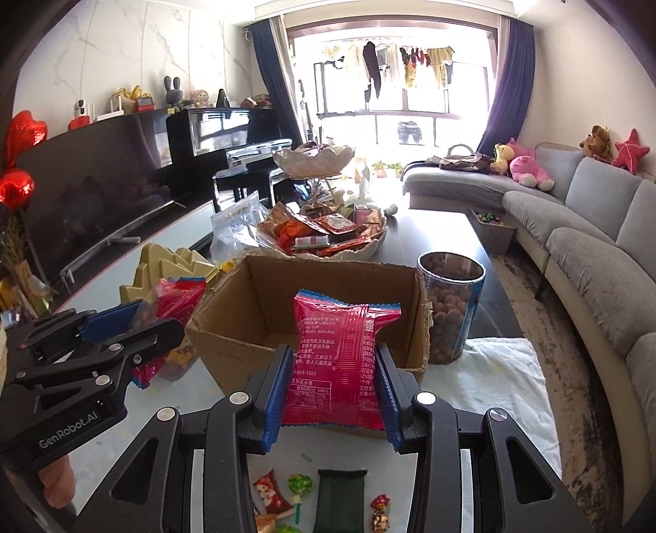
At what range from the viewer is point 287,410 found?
94mm

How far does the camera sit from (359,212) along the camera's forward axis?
0.556 meters

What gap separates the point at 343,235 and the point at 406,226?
36.5 cm

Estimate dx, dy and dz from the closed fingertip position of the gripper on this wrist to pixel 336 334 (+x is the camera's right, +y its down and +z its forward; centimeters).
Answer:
(0.1, -1.4, -2.2)

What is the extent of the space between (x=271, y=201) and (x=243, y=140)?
2.533 ft

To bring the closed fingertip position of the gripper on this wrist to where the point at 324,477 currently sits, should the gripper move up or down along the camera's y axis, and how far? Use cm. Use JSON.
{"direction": "down", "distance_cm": 16.8}

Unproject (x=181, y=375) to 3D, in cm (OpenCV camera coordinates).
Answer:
(-24.2, 14.9, 33.6)

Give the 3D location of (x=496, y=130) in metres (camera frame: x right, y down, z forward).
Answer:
(1.604, -1.481, 1.739)

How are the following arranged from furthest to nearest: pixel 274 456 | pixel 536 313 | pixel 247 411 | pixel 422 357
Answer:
pixel 536 313
pixel 274 456
pixel 422 357
pixel 247 411

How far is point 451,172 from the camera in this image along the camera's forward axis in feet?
5.102

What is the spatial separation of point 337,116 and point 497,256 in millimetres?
3428

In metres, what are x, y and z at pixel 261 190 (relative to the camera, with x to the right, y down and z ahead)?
(-0.574, -0.755, 1.923)

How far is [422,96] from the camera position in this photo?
2.883 metres

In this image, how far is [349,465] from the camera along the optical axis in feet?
0.743

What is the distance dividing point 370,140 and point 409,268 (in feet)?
13.325

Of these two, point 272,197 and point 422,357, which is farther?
point 272,197

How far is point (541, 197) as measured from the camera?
1.283 metres

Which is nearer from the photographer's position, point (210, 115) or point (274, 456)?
point (274, 456)

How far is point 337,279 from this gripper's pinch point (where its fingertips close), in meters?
0.186

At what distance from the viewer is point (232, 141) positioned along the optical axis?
6.000ft

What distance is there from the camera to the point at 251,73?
2065 millimetres

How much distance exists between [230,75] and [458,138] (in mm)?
3268

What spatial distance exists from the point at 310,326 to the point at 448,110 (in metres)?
4.148

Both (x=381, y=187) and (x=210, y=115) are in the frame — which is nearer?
(x=210, y=115)

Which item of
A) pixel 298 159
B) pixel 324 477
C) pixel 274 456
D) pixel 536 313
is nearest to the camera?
pixel 324 477

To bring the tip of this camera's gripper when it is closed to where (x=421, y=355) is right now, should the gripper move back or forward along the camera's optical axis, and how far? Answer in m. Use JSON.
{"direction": "forward", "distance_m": 0.054}

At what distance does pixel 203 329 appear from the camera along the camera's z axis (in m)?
0.250
